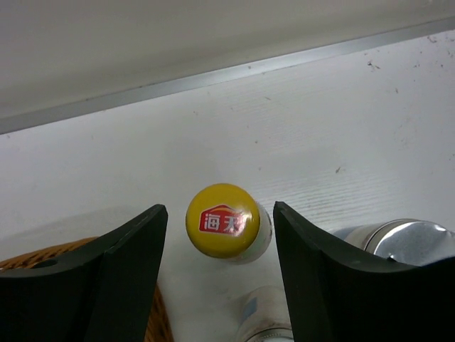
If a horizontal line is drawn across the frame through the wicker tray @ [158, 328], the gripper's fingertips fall above it.
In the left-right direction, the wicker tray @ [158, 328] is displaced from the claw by 0.061 m left.
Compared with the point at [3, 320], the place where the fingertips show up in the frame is higher.
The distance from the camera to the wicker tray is 0.259 m.
